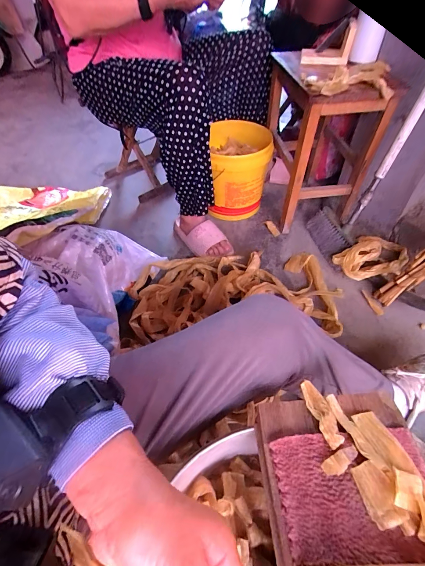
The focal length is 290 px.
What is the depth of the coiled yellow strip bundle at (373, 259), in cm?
85.4
